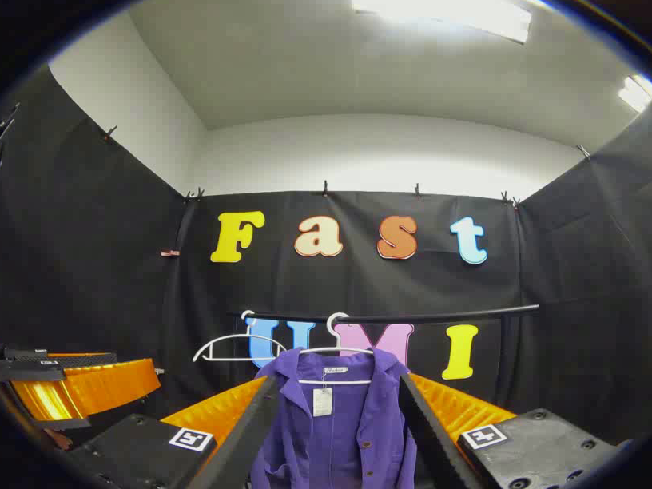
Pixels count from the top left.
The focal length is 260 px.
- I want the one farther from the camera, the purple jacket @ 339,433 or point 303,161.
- Point 303,161
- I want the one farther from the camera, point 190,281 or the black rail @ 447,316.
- Point 190,281
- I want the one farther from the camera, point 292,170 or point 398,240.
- Point 292,170
